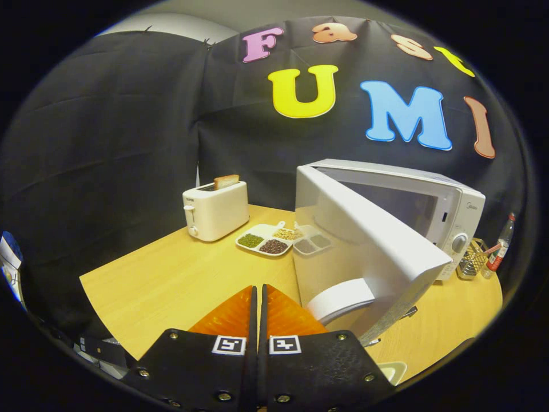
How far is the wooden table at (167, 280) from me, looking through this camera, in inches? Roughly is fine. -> About 13 in
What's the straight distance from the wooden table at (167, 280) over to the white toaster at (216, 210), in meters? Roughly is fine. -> About 0.25 m
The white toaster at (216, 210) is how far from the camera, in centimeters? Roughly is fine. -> About 50 cm
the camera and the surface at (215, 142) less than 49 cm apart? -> No
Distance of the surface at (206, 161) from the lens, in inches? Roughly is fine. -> About 37 in
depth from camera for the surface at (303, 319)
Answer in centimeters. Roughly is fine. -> About 9 cm
